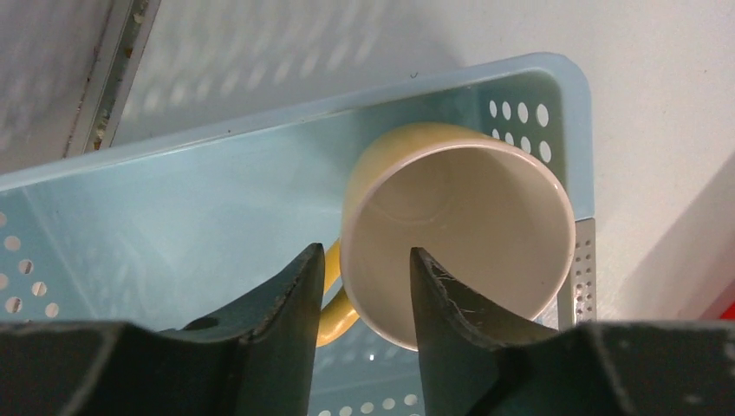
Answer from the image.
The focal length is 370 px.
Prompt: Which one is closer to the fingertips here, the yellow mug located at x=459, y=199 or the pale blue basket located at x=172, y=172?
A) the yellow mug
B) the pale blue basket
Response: A

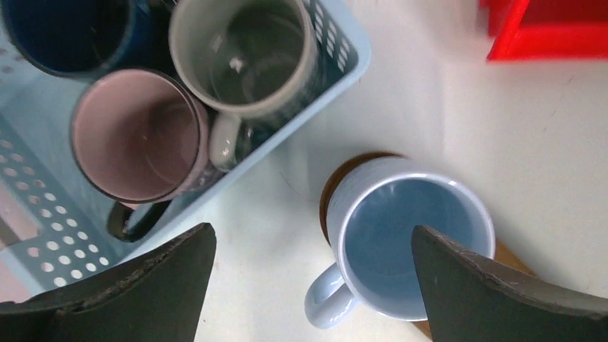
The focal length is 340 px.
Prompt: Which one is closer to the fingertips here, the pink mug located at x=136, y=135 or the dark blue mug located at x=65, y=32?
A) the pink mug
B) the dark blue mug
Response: A

